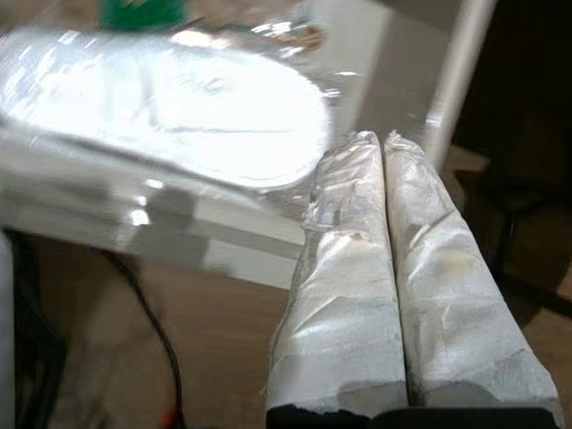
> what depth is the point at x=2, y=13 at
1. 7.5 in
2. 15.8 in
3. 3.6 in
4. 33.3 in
2
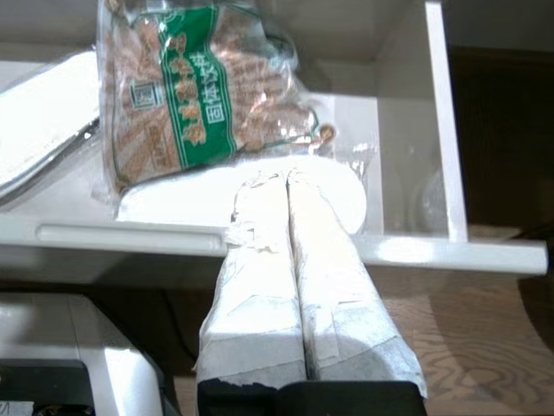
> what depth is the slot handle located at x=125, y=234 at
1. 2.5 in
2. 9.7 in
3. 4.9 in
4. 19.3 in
2
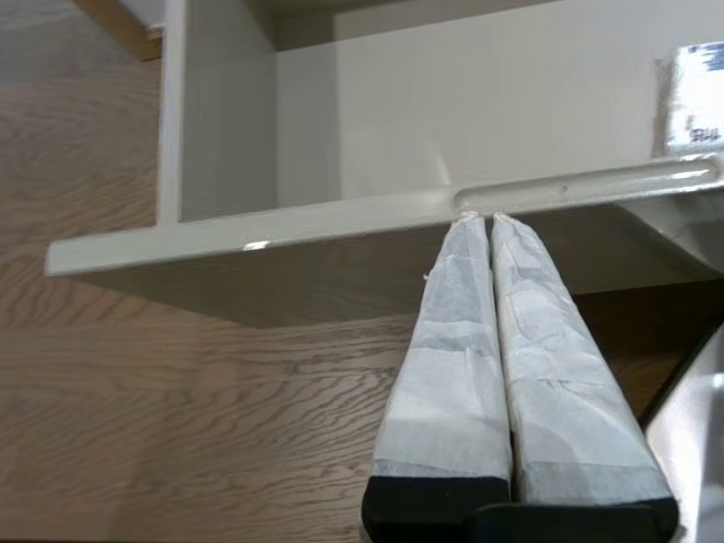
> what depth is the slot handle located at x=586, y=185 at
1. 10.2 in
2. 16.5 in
1
